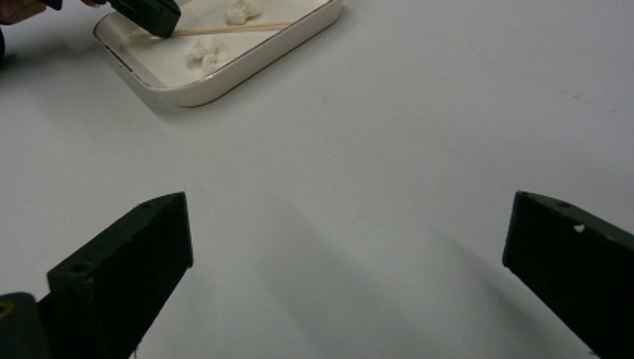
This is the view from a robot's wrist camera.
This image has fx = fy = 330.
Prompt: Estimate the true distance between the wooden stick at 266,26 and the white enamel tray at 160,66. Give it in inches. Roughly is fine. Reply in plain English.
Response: Around 3 inches.

